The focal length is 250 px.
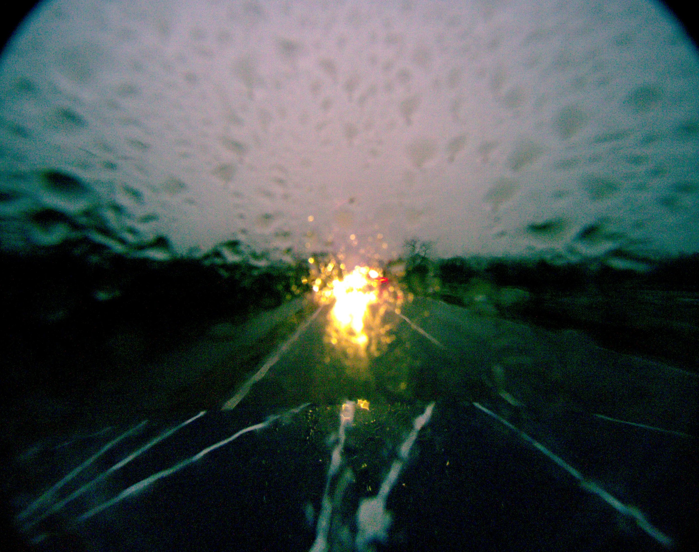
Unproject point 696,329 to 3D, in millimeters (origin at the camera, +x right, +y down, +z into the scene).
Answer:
(15748, 2303, 11182)

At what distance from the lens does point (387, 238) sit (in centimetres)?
226

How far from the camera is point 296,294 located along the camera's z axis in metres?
26.5

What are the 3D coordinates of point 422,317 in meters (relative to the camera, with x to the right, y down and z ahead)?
(2.90, 1.55, 9.95)

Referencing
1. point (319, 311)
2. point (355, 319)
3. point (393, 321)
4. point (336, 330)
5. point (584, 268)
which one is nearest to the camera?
point (336, 330)

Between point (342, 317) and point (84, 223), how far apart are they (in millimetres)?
28392

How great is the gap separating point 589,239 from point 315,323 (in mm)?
47897

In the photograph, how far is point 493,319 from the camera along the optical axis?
394 inches

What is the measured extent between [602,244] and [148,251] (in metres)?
86.0

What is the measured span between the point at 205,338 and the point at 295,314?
183 inches

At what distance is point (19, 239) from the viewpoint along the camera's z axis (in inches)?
842

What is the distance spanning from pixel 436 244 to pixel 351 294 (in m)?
37.1

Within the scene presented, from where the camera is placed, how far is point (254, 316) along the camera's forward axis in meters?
12.3

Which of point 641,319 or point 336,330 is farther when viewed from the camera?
point 641,319

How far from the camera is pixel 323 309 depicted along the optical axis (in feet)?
41.5

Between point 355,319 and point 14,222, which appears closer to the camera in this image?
point 355,319

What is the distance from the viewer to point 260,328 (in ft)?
30.0

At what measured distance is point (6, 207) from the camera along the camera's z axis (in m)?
21.9

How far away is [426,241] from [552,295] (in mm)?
43949

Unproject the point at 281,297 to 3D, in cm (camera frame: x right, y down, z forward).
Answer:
(-598, 162, 2119)

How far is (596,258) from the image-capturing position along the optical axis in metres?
38.4

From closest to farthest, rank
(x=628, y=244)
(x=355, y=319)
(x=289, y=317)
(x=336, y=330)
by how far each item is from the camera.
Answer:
(x=336, y=330), (x=355, y=319), (x=289, y=317), (x=628, y=244)

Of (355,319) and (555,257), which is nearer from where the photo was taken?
(355,319)
